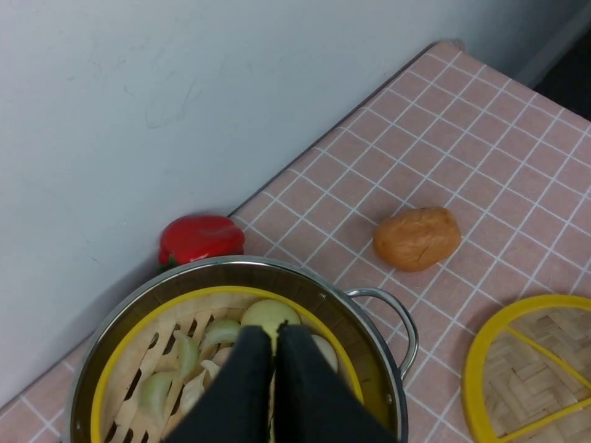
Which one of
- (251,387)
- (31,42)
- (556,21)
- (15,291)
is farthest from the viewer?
(556,21)

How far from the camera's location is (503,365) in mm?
539

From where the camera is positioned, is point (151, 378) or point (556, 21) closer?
point (151, 378)

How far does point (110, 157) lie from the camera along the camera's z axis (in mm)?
374

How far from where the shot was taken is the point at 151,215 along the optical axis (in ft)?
1.498

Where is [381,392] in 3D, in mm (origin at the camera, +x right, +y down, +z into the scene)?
(70, 141, 463)

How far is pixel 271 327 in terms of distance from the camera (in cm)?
46.9

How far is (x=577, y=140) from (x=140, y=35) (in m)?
0.592

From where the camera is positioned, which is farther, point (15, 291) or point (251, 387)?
point (15, 291)

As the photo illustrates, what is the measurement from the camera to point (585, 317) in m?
0.570

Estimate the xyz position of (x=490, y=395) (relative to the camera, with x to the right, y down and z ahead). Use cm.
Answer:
(17.7, 16.0, 52.1)

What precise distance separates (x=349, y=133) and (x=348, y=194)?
0.095 metres

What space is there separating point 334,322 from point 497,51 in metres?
0.668

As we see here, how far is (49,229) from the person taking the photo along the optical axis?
0.368m

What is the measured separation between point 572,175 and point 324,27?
37.9 cm

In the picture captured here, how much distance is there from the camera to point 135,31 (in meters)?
0.327

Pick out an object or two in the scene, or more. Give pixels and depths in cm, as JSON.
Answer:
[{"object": "steamer", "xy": [152, 345], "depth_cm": 45.9}]

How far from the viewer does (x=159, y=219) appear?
473mm
